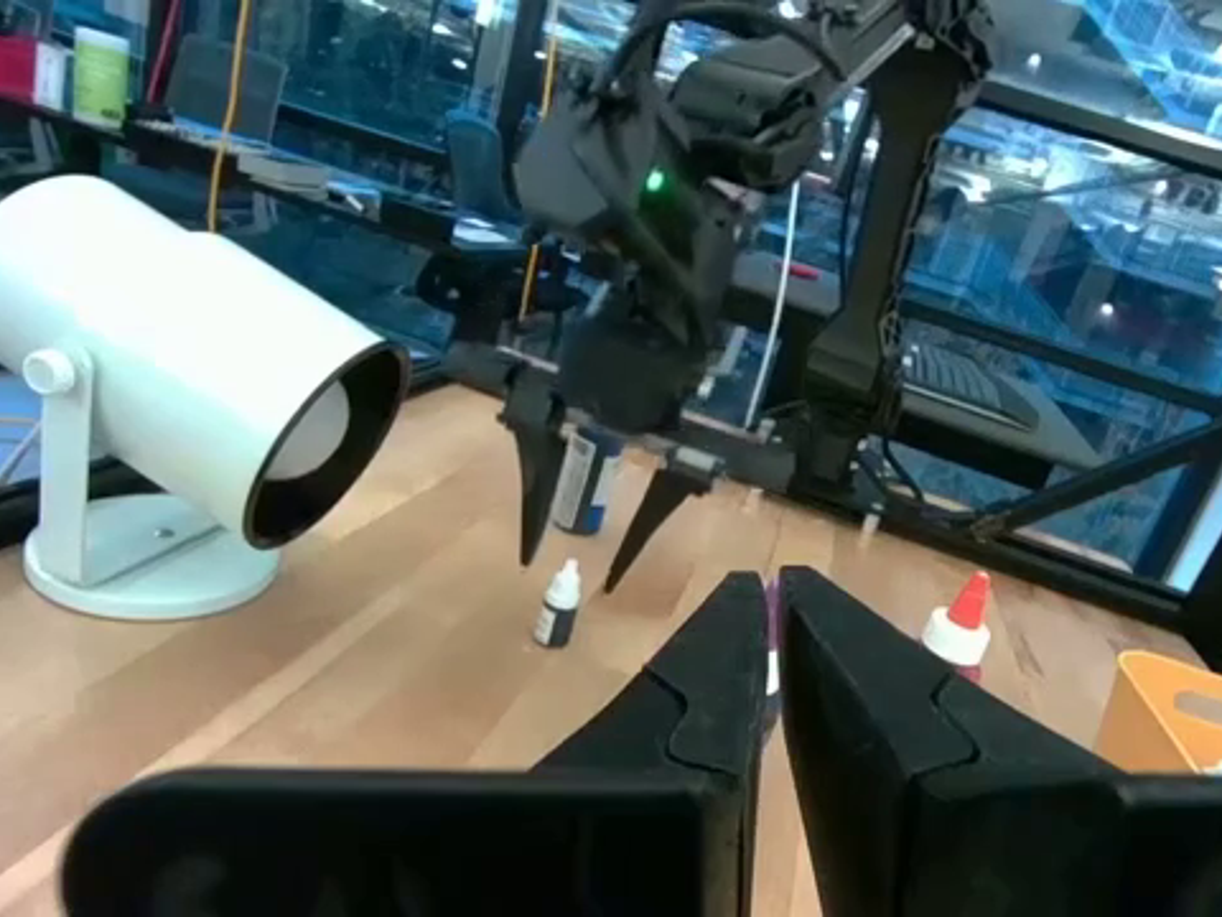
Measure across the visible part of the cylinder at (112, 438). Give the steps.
Real span ≈ 17.2 cm
Edge pixels: (26, 576), (236, 242)
Span in pixels = √((236 − 26)² + (576 − 242)²) = 395 px
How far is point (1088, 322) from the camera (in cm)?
279.8
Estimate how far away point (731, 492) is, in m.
0.737
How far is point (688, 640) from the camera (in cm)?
8.2
